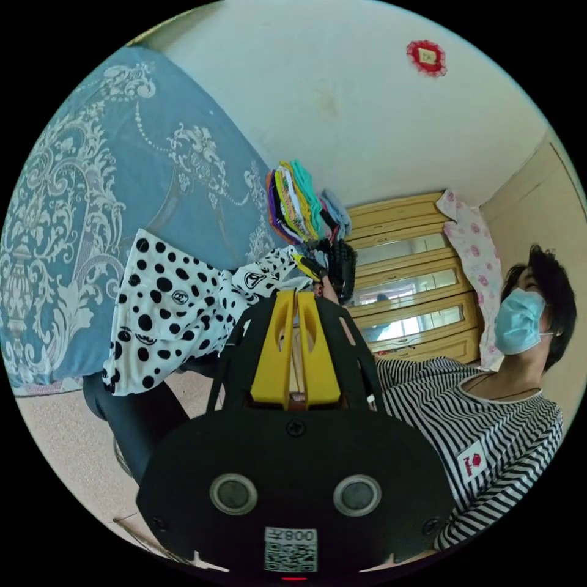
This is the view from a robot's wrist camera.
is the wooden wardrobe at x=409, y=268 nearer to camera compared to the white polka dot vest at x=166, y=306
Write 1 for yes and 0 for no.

0

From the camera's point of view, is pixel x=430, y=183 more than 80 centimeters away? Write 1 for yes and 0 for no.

1

